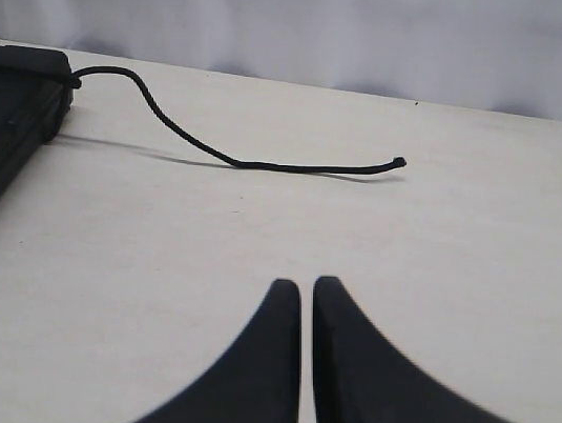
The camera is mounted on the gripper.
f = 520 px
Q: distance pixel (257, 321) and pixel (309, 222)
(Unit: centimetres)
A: Approx. 35.9 centimeters.
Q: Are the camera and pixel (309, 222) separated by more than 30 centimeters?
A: Yes.
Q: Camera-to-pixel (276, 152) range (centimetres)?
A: Approx. 54.6 centimeters.
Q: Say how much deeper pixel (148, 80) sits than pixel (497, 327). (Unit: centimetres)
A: Approx. 28.2 centimeters.
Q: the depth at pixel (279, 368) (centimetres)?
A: Approx. 7.8 centimeters.
